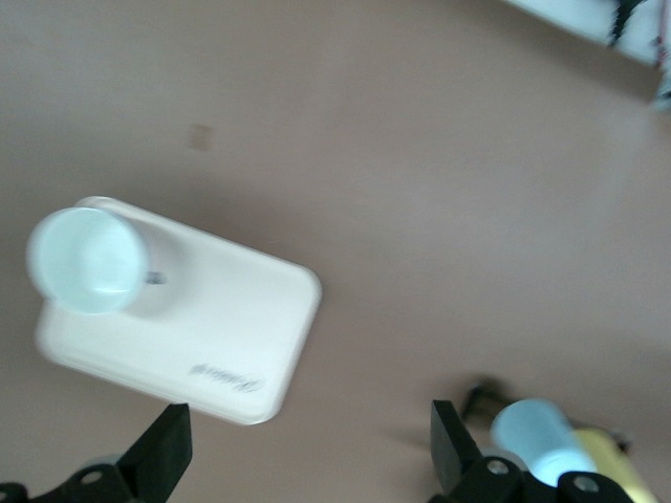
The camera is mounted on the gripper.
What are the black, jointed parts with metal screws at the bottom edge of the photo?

Robot gripper fingers

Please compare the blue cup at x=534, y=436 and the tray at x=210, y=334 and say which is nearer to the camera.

the blue cup

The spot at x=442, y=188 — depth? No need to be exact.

496 mm

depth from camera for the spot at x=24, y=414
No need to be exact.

530 mm

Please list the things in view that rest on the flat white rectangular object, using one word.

Cup

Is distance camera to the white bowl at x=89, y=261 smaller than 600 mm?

yes

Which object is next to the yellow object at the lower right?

A light blue cylindrical object is next to the yellow object.

